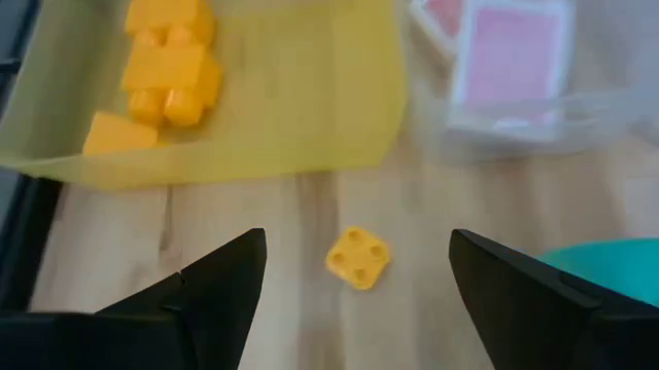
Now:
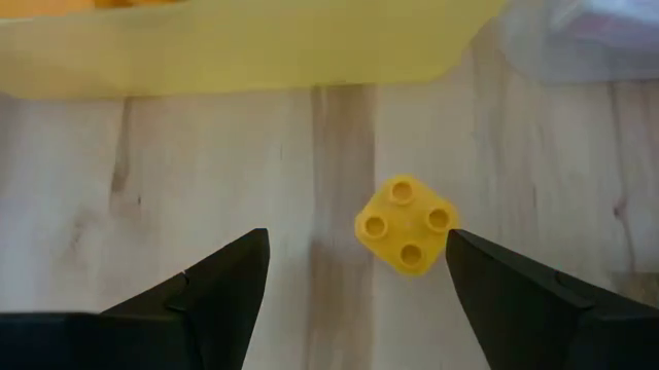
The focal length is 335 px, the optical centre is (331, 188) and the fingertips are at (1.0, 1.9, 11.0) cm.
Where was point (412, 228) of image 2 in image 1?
[361, 258]
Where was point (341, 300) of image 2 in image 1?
[319, 312]
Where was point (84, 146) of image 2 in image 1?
[140, 220]
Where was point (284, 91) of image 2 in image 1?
[277, 176]
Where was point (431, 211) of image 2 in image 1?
[372, 247]
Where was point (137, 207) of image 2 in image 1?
[179, 259]
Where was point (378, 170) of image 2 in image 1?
[341, 224]
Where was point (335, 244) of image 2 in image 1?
[314, 274]
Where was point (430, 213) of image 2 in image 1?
[371, 248]
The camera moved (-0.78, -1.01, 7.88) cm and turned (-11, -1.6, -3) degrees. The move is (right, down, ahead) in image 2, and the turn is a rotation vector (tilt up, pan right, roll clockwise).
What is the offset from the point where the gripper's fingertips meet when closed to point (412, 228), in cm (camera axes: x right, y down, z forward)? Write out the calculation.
In image 1: (361, 258)
Lens distortion: small
With the camera's turn undone = (361, 258) rotated by (11, 1.6, 3) degrees = (368, 194)
Shift in x = 368 - 412 = -44 px
Pixels from centre = 368 - 331 = 37 px
Depth = (focal length * move right - pixels from centre * move ahead) / shift = (335 * (-0.78) - 37 * 7.88) / (-44) = (-261.3 - 291.56) / (-44) = -552.86 / (-44) = 12.6 cm
Right of the camera = (x - centre x) * depth / focal length = (412 - 331) * 12.6 / 335 = 3.0 cm
Down from the camera = (y - centre y) * depth / focal length = (228 - 188) * 12.6 / 335 = 1.5 cm
From the fingertips = (right, down, depth) - fingertips = (3.0, 1.5, 12.6) - (1.0, 1.9, 11.0) = (2.0, -0.4, 1.6) cm
Between the fingers? no
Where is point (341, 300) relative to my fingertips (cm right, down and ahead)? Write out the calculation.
In image 1: (319, 312)
Lens distortion: small
With the camera's turn undone = (319, 312) rotated by (11, 1.6, 3) degrees = (324, 242)
Shift in y = 242 - 300 = -58 px
Pixels from centre = 242 - 188 = 54 px
Depth = (focal length * move down - pixels from centre * move ahead) / shift = (335 * (-1.01) - 54 * 7.88) / (-58) = (-338.35 - 425.52) / (-58) = -763.87 / (-58) = 13.2 cm
Right of the camera = (x - centre x) * depth / focal length = (341 - 331) * 13.2 / 335 = 0.4 cm
Down from the camera = (y - centre y) * depth / focal length = (300 - 188) * 13.2 / 335 = 4.4 cm
From the fingertips = (right, down, depth) - fingertips = (0.4, 4.4, 13.2) - (1.0, 1.9, 11.0) = (-0.6, 2.5, 2.2) cm
Between the fingers? no
